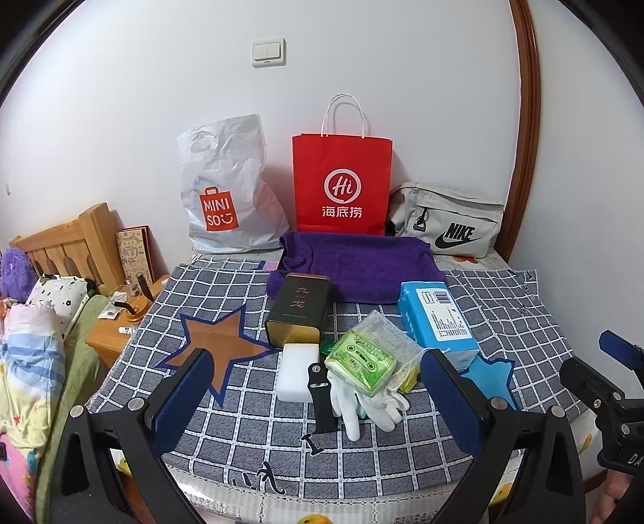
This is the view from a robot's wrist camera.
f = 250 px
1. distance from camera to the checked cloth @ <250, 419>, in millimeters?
272 millimeters
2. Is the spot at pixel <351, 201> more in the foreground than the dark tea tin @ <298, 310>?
No
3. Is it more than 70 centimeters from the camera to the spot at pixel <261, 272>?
No
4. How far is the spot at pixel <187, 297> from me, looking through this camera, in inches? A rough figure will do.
18 inches
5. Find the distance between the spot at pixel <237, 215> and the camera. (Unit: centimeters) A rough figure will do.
51 centimeters
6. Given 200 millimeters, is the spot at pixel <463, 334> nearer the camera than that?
No
